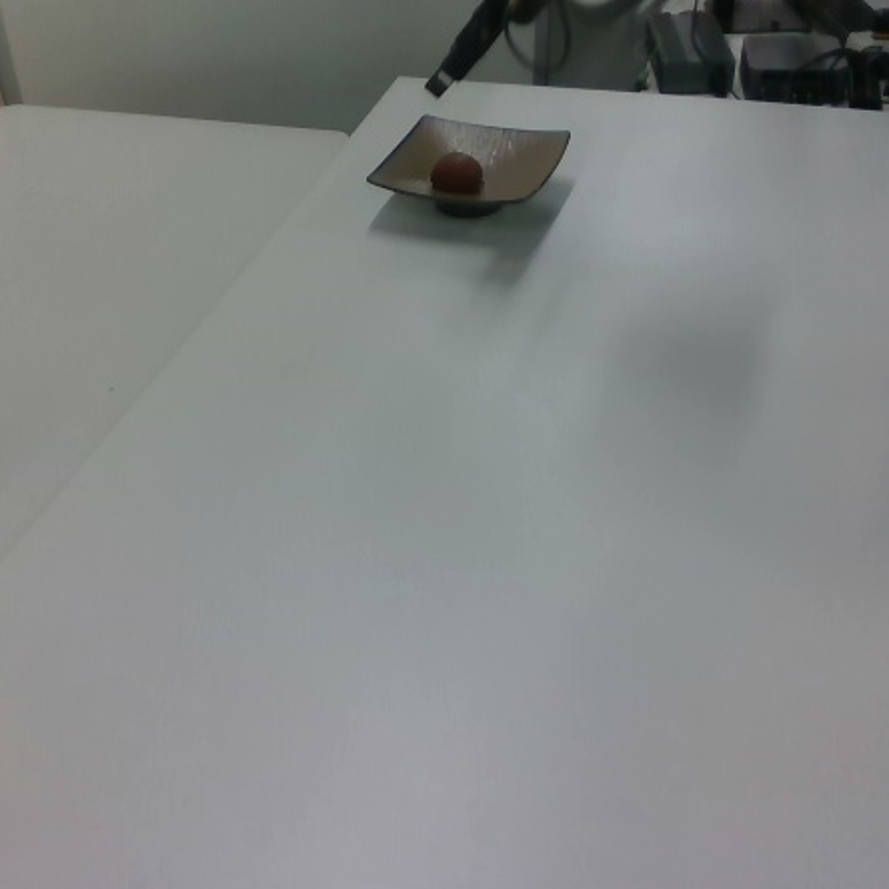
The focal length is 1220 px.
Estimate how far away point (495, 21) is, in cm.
127.9
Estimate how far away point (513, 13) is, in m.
1.268
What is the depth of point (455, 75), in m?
1.298
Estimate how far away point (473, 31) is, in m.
1.263
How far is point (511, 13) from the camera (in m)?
1.268
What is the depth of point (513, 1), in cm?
125.8
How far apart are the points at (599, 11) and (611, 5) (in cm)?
1.3
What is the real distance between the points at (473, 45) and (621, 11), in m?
0.208
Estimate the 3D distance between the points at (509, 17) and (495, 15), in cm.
1.5
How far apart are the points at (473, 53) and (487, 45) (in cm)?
1.7
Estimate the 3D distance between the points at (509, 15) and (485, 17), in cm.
2.6
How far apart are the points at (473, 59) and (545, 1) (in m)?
0.092
